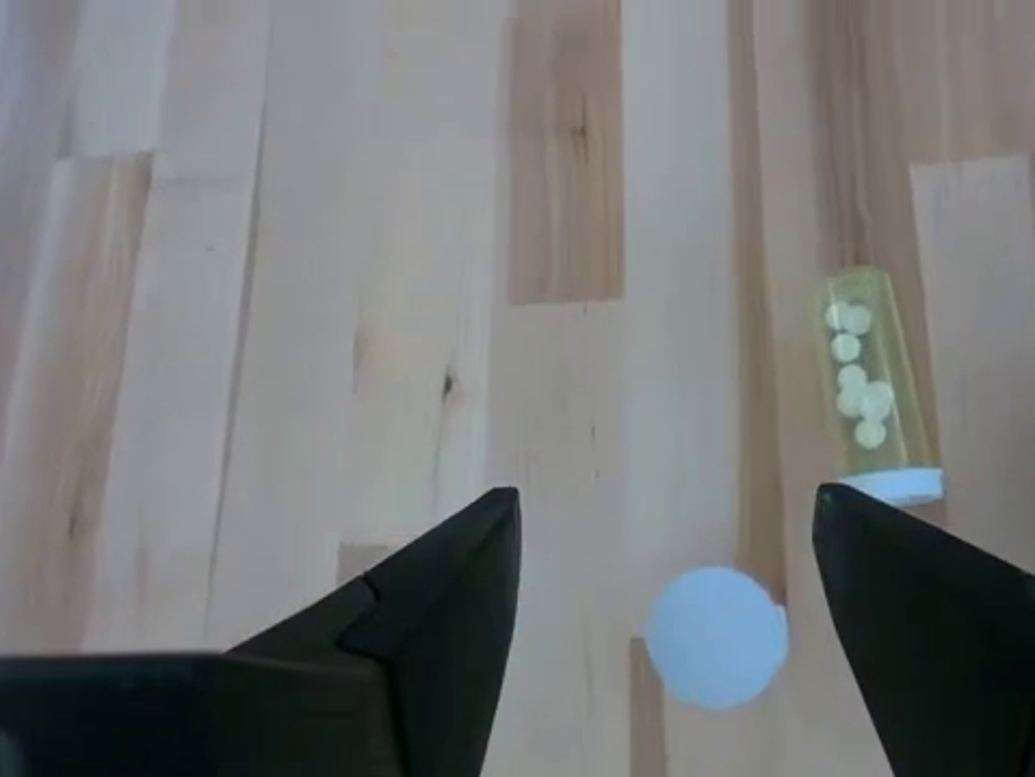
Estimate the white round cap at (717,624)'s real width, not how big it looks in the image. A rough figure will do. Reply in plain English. The breadth of the white round cap at (717,624) is about 1 in.
